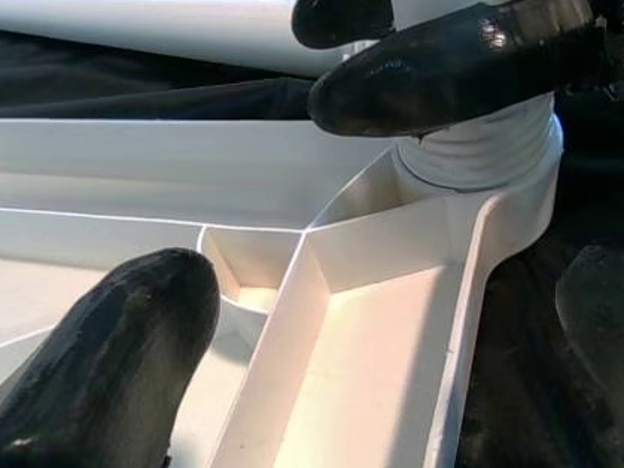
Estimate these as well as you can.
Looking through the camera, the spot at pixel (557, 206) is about 21.4 cm away.
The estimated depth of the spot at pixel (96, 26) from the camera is 39.8 cm.
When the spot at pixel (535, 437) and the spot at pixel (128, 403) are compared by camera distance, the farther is the spot at pixel (535, 437).
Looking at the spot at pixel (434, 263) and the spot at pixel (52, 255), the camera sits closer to the spot at pixel (434, 263).
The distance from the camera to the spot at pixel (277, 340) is 18.2 cm.
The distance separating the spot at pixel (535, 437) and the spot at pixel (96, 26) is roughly 36.6 cm.
